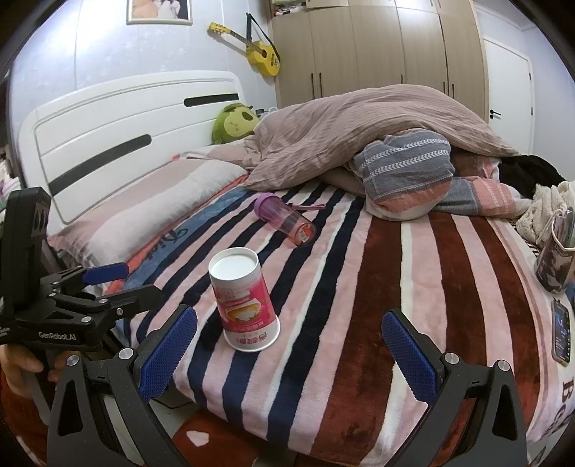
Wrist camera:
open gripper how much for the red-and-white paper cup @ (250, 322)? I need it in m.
0.060
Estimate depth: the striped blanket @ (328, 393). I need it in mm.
214
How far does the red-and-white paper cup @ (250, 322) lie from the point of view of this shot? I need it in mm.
243
